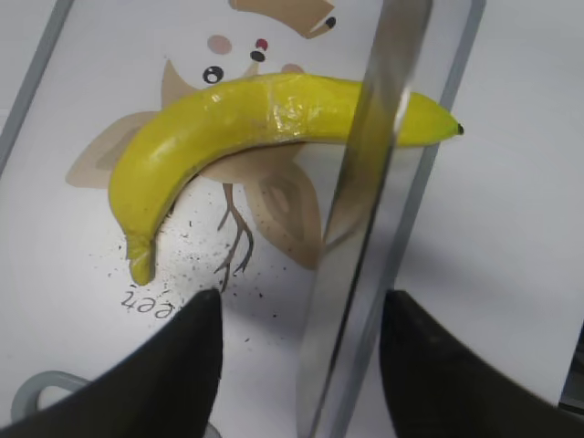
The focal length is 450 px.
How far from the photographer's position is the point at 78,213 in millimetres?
234

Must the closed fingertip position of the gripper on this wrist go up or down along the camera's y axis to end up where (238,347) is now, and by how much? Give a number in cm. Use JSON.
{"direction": "down", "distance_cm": 4.3}

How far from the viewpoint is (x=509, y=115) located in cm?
26.4

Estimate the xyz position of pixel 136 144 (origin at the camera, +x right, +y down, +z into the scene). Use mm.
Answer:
(-73, -28, 209)

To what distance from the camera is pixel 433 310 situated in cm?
25.8

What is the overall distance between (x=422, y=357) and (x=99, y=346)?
198mm

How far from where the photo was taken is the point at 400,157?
9.89 inches

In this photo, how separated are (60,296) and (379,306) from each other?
0.554 ft

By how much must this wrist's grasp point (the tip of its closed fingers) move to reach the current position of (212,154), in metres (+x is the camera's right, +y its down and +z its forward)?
(-0.042, -0.057, 0.094)

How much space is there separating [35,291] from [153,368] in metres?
0.19

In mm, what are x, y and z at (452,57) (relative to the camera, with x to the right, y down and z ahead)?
(90, -85, 258)

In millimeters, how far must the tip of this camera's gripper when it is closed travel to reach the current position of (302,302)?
126

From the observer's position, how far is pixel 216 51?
242 millimetres

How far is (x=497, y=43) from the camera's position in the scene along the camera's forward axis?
264 millimetres

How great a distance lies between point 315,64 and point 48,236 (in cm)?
16.8

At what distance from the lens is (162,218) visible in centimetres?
22.4

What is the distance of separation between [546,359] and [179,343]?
252mm

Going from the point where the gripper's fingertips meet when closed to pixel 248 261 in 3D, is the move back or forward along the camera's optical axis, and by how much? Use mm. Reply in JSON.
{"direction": "forward", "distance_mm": 121}

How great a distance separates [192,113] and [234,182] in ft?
0.15

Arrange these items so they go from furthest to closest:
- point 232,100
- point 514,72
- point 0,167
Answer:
point 514,72 → point 0,167 → point 232,100

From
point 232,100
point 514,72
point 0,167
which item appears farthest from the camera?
point 514,72

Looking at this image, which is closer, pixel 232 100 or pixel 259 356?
pixel 232 100

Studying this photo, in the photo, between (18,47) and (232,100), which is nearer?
(232,100)

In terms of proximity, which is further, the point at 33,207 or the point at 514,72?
the point at 514,72

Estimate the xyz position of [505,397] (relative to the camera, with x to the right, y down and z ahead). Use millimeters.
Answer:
(33, 30, 71)

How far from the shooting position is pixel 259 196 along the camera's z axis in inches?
9.54

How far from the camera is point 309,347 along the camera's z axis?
23.8 cm
